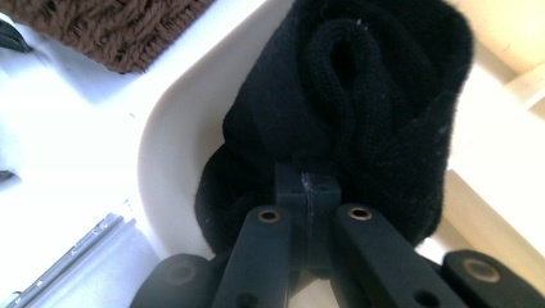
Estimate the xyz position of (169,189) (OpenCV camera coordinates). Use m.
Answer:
(-0.027, 0.009, 0.073)

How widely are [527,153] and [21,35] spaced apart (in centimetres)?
25.8

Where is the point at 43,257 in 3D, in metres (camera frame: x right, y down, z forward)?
(-0.128, 0.058, 0.155)

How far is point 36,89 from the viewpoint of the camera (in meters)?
0.167

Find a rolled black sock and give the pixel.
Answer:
(359, 109)

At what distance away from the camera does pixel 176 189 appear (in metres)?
0.077

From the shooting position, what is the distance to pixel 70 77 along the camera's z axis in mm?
163

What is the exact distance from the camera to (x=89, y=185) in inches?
6.06

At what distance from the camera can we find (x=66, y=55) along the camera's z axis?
0.165 meters

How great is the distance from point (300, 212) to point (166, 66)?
117mm

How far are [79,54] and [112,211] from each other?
0.312 feet

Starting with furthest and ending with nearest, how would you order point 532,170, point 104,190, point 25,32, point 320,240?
1. point 25,32
2. point 104,190
3. point 532,170
4. point 320,240

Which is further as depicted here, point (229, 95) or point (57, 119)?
point (57, 119)

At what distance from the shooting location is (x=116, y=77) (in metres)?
0.157

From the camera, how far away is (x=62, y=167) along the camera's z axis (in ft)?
0.521

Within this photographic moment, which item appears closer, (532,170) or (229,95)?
(229,95)

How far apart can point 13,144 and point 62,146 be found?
0.035 metres

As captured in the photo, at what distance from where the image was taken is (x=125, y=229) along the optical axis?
0.479ft
